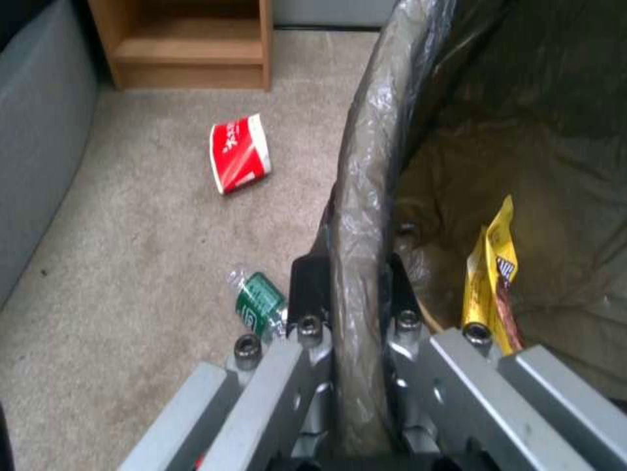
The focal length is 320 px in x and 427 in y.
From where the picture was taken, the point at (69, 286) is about 0.502 m away.
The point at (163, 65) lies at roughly 0.818 m from the camera.
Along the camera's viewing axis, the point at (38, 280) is 0.502 m out.
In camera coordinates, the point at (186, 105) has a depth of 0.796 m.
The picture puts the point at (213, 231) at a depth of 0.583 m.
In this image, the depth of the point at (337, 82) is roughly 0.883 m.
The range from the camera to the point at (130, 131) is 0.717 m.
